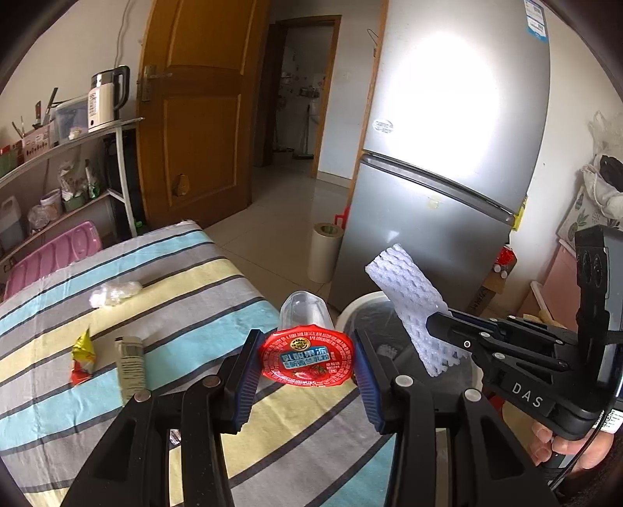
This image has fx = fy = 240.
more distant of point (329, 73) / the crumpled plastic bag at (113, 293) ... Point (329, 73)
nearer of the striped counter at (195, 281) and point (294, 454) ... Point (294, 454)
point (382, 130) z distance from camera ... 21.2 inches
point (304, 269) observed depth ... 46.3 inches
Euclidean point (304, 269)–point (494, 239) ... 33.7 inches
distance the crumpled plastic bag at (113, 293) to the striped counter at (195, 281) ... 4.5 inches
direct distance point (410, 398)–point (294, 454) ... 5.4 inches
